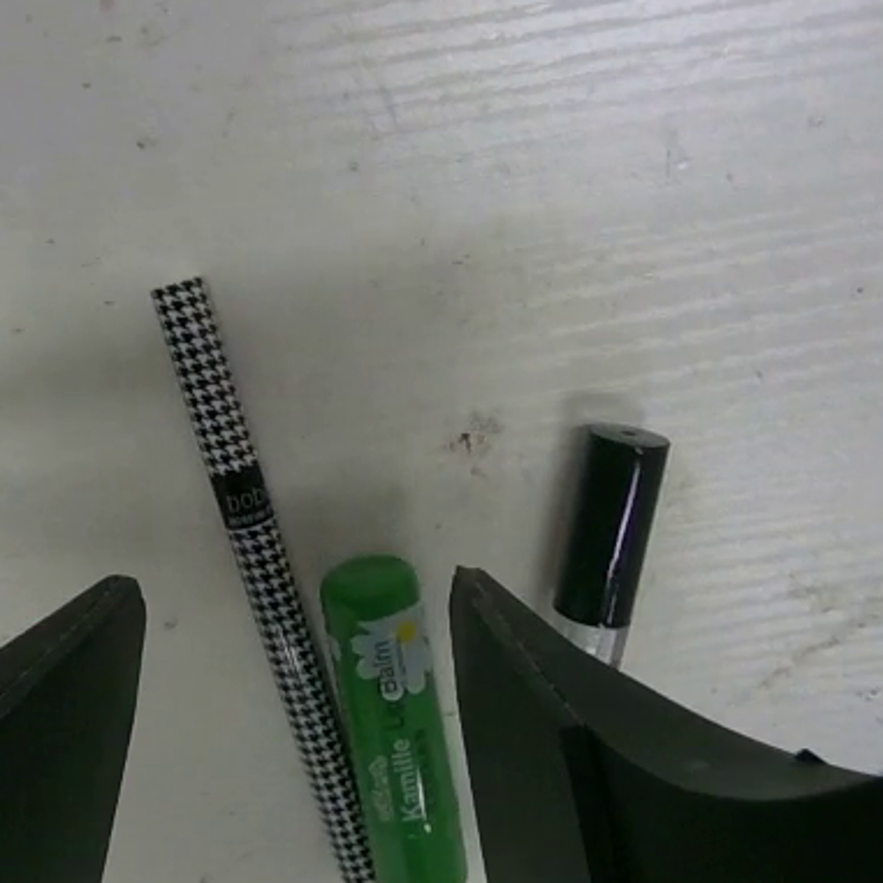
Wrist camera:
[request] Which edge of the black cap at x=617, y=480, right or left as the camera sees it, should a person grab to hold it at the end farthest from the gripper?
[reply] Right.
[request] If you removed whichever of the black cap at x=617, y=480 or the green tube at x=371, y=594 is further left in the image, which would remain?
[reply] The black cap.
